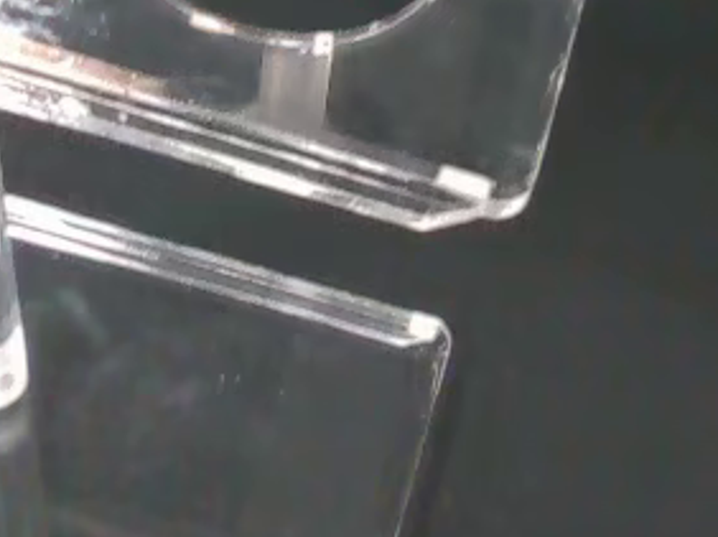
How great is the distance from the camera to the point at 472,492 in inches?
14.96

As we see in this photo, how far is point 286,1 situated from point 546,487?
0.647 ft

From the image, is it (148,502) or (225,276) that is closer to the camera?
(148,502)

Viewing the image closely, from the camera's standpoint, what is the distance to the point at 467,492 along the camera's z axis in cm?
38.0

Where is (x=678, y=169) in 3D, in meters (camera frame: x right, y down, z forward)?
(0.091, -0.028, 0.437)

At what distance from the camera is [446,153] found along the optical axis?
0.655ft

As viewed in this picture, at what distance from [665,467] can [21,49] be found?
0.770ft

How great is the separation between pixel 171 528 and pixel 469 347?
0.285 feet

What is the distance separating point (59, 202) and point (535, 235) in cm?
12.4

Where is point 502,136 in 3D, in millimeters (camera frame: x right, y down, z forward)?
(19, -17, 202)

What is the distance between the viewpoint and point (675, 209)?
0.430m

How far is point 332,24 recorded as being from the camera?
0.216 m

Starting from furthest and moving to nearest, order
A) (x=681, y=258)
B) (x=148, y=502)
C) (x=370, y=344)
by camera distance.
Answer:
(x=681, y=258) > (x=370, y=344) > (x=148, y=502)

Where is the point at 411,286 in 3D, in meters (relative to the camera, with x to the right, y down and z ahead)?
(0.014, 0.005, 0.407)

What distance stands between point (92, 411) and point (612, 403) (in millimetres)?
128

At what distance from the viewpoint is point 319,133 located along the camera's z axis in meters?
0.199

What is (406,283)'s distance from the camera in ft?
1.338

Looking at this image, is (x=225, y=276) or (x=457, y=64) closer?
(x=457, y=64)

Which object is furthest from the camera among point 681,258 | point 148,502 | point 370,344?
point 681,258

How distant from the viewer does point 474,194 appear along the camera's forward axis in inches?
7.76

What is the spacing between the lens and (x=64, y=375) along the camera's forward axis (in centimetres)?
38.2

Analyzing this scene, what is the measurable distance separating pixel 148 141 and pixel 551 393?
8.33 inches

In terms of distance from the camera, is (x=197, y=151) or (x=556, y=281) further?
(x=556, y=281)
